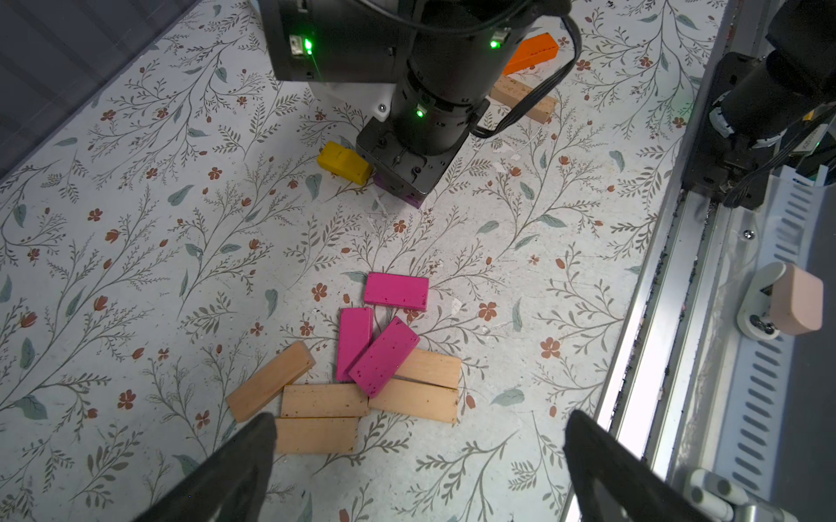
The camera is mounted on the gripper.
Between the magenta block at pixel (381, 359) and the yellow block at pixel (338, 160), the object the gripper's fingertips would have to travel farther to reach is the yellow block.
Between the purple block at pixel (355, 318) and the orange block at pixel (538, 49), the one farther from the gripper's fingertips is the orange block.
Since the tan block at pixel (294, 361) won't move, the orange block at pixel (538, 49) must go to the left in the image to meet it.
